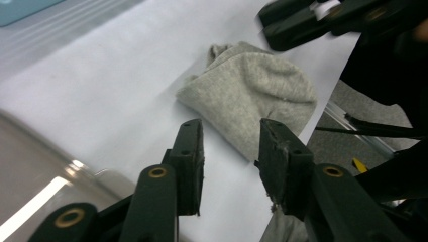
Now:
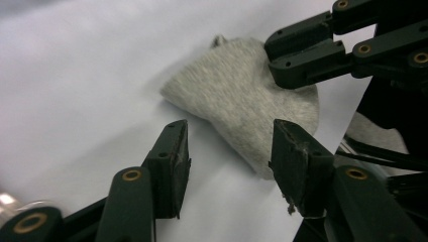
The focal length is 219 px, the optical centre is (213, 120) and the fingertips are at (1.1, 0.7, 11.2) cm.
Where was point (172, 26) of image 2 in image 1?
[176, 39]
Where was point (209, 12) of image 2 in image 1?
[204, 23]
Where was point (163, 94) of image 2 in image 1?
[176, 95]
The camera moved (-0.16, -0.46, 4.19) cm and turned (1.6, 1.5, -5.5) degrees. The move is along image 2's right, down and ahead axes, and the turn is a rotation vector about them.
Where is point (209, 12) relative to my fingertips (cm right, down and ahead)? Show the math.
Match in image 1: (204, 23)
Lens distortion: small
Corrected for the turn = (204, 23) rotated by (-1.6, -1.5, 5.5) degrees = (207, 29)
Parallax in y = 29 - 12 = 17 px
Pixels from centre = 29 - 120 = -91 px
Depth = (focal length * move down - pixels from centre * move ahead) / parallax = (219 * (-0.46) - (-91) * 4.19) / 17 = (-100.74 - (-381.29)) / 17 = 280.55 / 17 = 16.5 cm
Right of the camera = (x - centre x) * depth / focal length = (209 - 213) * 16.5 / 219 = -0.3 cm
Down from the camera = (y - centre y) * depth / focal length = (12 - 120) * 16.5 / 219 = -8.1 cm
Offset = (right, down, depth) - fingertips = (-0.3, -8.1, 16.5) - (1.1, 0.7, 11.2) = (-1.4, -8.8, 5.3) cm
If I closed now, would that point be between the fingertips? no
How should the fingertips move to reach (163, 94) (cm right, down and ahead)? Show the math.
Match in image 1: (176, 95)
Lens distortion: small
Corrected for the turn = (176, 95) rotated by (-1.6, -1.5, 5.5) degrees = (172, 97)
Parallax in x = 172 - 163 = 9 px, too small to triangulate
Estimated depth: about 11.6 cm
Right of the camera = (x - centre x) * depth / focal length = (163 - 213) * 11.6 / 219 = -2.6 cm
Down from the camera = (y - centre y) * depth / focal length = (94 - 120) * 11.6 / 219 = -1.4 cm
Offset = (right, down, depth) - fingertips = (-2.6, -1.4, 11.6) - (1.1, 0.7, 11.2) = (-3.7, -2.1, 0.4) cm
If I closed now, would that point be between the fingertips? no
